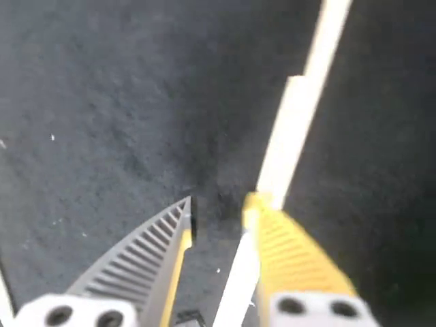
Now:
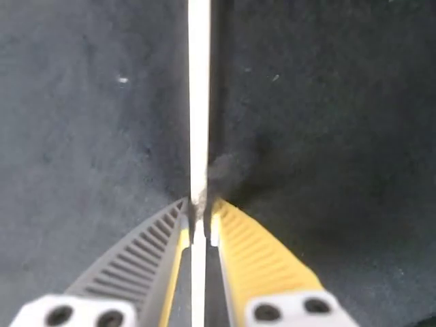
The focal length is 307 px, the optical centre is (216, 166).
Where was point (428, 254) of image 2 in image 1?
out of view
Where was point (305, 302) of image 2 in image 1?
on the gripper
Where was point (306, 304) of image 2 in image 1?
on the gripper
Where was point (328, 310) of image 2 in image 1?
on the gripper
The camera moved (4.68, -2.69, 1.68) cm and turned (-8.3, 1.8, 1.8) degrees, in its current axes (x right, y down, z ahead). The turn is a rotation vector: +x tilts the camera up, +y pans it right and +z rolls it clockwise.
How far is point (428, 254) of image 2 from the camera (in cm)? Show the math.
In image 1: out of view, so can't triangulate
Estimated depth: about 15.1 cm
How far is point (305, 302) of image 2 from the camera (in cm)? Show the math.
In image 1: it moves with the camera, so can't triangulate
Estimated depth: about 7.7 cm
